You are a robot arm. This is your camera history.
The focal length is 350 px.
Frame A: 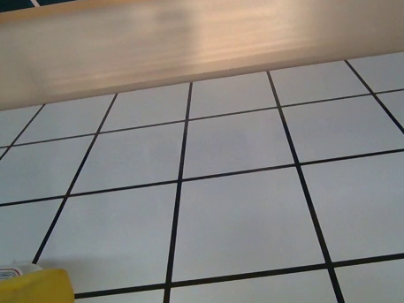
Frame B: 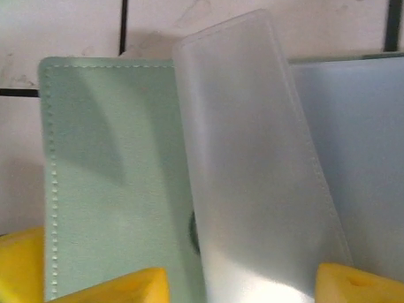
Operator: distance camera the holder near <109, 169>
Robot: 4.6 in
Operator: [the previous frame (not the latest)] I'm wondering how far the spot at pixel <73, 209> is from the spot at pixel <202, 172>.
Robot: 4.4 in
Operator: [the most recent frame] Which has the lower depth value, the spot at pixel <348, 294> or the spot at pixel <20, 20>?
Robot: the spot at pixel <348, 294>
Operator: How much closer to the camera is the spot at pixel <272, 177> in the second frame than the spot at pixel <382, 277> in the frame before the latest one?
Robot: 4.1 in
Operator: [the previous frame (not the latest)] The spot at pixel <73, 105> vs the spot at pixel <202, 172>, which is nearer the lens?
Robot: the spot at pixel <202, 172>
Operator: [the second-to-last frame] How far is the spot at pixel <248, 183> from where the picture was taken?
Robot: 11.0 in
